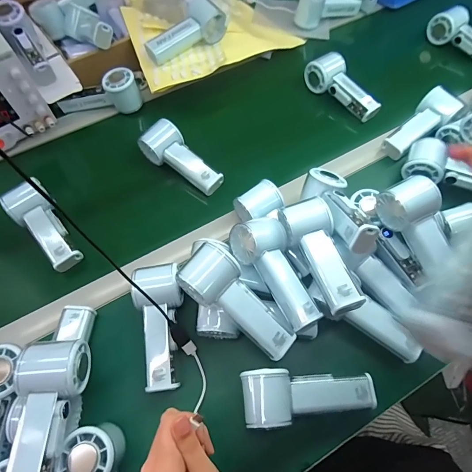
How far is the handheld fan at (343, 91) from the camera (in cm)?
61.6
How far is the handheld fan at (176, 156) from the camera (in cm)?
54.5
